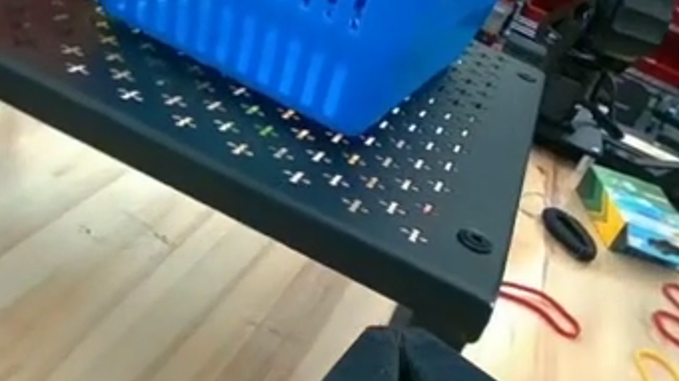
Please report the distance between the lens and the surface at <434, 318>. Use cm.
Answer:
14.8
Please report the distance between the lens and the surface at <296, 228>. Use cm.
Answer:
15.1
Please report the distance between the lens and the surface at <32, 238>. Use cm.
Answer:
30.7
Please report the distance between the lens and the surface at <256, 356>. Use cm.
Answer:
29.2
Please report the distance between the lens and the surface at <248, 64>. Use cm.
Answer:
18.4
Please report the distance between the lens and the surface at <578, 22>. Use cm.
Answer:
60.6
